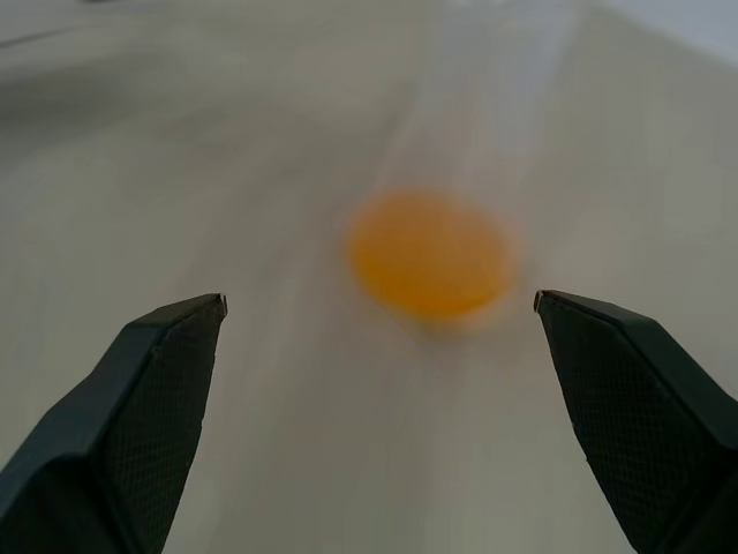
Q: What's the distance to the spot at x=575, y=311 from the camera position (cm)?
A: 8.5
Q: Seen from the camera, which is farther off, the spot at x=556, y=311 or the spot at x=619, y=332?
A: spot at x=556, y=311
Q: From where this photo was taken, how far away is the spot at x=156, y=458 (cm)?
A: 6.7
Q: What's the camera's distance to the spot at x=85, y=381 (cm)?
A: 6.3
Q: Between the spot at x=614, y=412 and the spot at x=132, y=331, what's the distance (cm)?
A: 7.9
